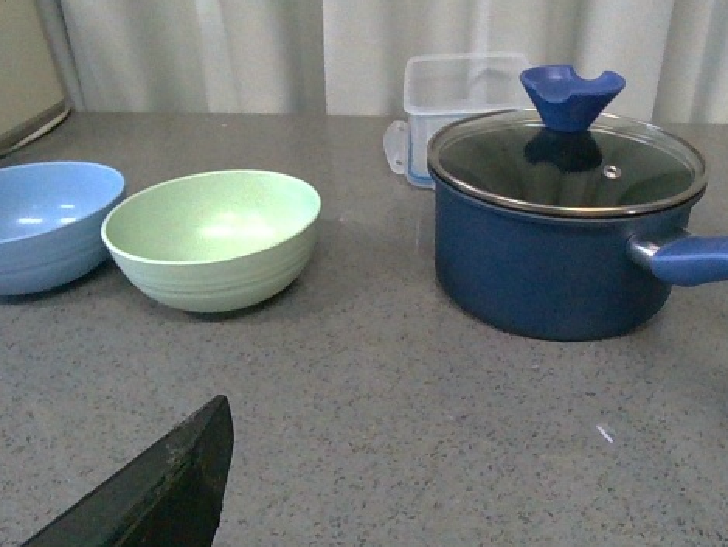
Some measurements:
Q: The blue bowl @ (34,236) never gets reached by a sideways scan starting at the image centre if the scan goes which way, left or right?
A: right
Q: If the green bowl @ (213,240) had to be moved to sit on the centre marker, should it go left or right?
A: right
